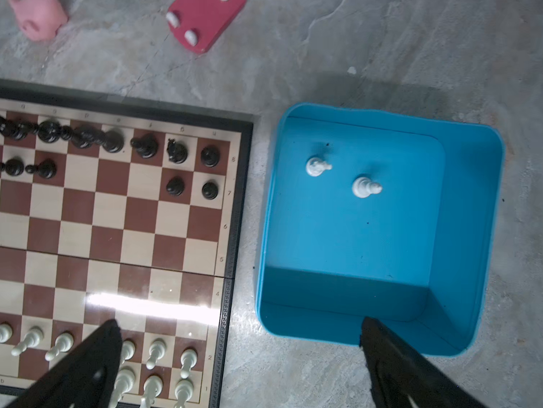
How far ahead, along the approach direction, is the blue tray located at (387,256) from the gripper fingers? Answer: roughly 5.4 inches
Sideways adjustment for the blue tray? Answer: 6.2 inches right
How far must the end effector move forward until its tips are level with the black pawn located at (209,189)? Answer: roughly 5.8 inches
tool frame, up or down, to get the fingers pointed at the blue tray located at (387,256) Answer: down
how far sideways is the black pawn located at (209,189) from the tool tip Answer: 1.0 inches left
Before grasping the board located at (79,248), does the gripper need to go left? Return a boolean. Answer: true
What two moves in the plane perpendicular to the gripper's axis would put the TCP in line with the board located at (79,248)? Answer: 6.1 inches left; 2.6 inches down
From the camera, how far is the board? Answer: roughly 9.5 inches
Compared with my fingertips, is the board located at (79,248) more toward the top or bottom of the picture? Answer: top
